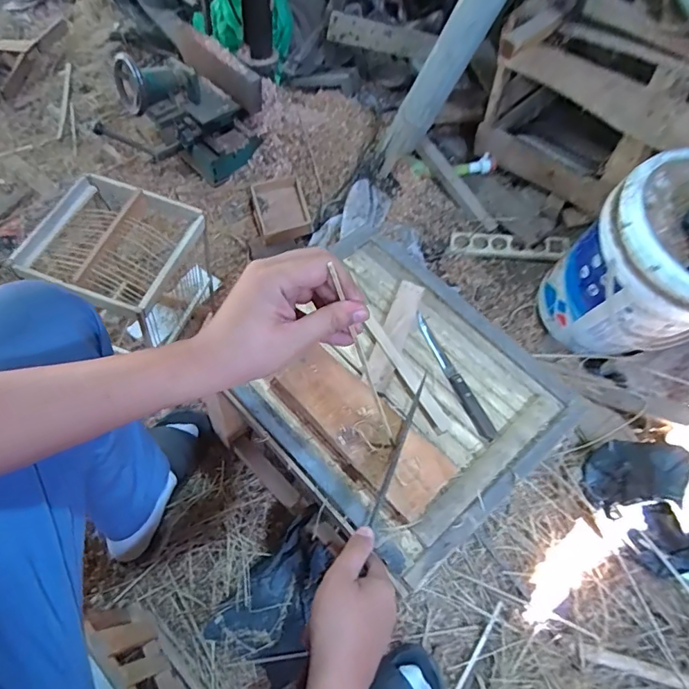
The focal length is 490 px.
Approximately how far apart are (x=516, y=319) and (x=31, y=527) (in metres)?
1.040

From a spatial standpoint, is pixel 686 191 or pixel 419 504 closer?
pixel 419 504

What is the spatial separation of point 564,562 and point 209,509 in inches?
25.51

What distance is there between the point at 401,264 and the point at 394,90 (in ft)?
3.204

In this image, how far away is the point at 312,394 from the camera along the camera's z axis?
0.583 m

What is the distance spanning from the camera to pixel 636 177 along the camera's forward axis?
0.903m

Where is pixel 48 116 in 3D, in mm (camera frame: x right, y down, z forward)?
(-810, -620, 1301)

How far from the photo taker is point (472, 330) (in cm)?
70.0

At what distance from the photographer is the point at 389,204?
122.0cm

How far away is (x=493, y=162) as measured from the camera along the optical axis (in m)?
1.353

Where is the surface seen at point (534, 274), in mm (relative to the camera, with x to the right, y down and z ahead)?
(457, -167, 1255)

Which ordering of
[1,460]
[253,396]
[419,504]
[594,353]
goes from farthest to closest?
[594,353], [253,396], [419,504], [1,460]

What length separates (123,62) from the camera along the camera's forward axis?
0.998 metres

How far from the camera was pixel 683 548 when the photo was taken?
877mm

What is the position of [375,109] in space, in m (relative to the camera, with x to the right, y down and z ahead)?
(0.078, -0.653, 1.425)

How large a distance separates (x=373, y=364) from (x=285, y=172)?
741mm

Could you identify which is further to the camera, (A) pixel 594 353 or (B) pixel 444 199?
(B) pixel 444 199

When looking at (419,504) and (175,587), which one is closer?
(419,504)

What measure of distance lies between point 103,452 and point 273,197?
2.603 ft

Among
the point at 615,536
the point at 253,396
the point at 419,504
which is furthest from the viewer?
the point at 615,536

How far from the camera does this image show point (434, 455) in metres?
0.575

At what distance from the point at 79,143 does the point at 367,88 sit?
80.6 centimetres

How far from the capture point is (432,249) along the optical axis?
1.209m
